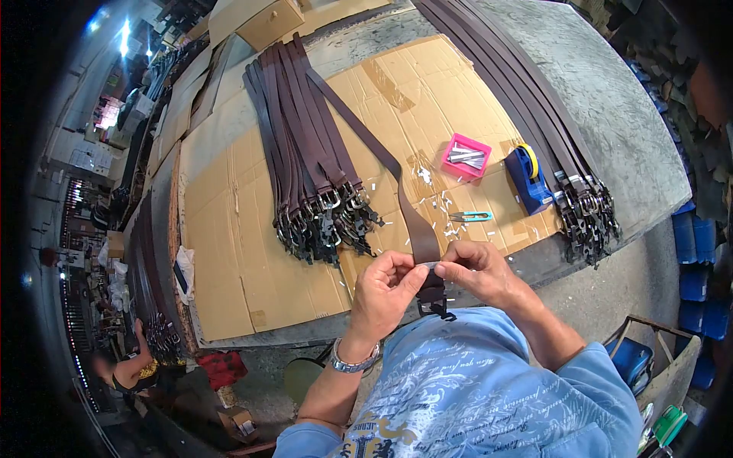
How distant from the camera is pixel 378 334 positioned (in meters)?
0.259

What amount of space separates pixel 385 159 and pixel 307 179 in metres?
0.219

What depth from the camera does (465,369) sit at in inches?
10.59

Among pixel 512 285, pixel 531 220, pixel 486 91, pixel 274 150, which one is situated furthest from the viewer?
pixel 274 150

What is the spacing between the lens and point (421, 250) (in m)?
0.289

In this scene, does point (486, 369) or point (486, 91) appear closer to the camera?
point (486, 369)

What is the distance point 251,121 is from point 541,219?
3.538 feet

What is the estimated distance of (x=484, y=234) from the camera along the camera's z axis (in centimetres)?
52.3

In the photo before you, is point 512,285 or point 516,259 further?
point 516,259

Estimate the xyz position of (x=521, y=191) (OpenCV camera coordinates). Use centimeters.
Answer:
(32.4, -10.8, 49.6)

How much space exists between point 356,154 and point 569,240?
617mm

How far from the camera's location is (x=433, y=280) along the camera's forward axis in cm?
28.9

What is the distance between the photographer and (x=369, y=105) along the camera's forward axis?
25.06 inches

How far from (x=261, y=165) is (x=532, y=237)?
33.84 inches

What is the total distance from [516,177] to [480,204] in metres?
0.118

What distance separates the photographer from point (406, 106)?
0.603m

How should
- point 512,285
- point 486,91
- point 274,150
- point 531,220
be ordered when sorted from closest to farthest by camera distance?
point 512,285
point 531,220
point 486,91
point 274,150

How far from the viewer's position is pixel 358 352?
26.6 centimetres

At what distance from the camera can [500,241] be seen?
0.513 meters

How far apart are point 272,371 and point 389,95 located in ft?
6.201

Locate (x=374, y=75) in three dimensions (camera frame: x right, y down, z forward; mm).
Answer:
(-42, -527, 643)

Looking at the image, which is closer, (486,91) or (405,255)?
(405,255)

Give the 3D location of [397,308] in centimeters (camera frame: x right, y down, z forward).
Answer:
(1.1, 8.2, 25.9)
